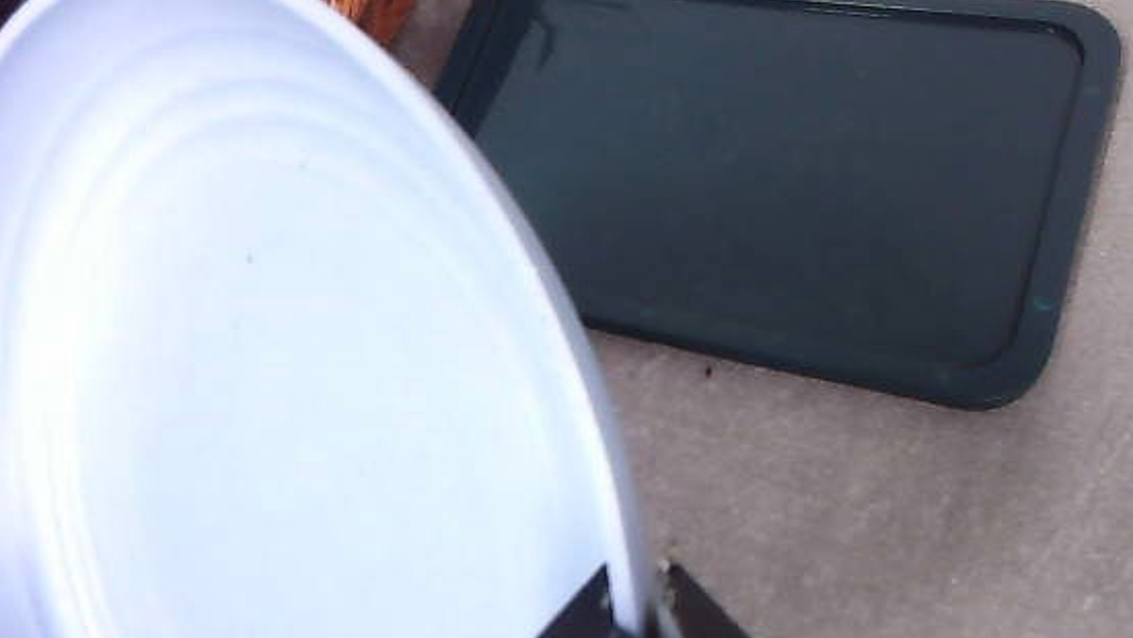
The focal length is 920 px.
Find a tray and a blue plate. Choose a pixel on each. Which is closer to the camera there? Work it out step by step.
Tray: pixel (829, 165), depth ≈ 35.9 cm
Blue plate: pixel (276, 392), depth ≈ 17.5 cm
Comparison: 17.5 < 35.9
Closer: blue plate
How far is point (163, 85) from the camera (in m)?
0.161
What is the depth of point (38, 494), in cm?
20.5
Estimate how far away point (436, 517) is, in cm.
16.1
